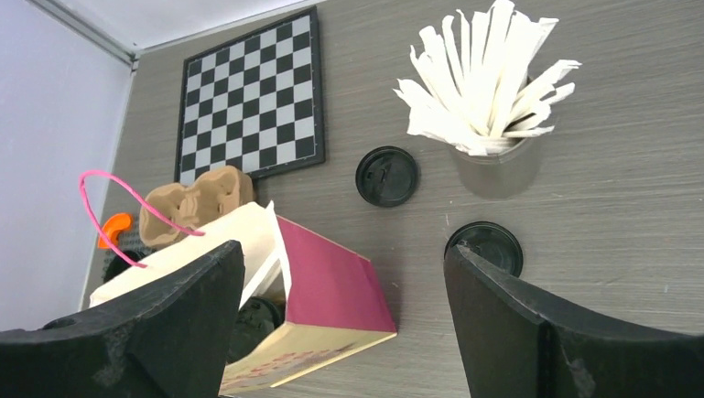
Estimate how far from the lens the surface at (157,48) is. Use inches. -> approximately 36.3 in
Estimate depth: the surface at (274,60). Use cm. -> approximately 73.2 cm
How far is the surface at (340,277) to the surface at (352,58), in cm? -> approximately 41.9 cm
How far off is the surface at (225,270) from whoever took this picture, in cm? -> approximately 12.9 cm
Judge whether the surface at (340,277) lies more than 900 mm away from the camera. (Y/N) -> N
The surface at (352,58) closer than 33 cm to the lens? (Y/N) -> N
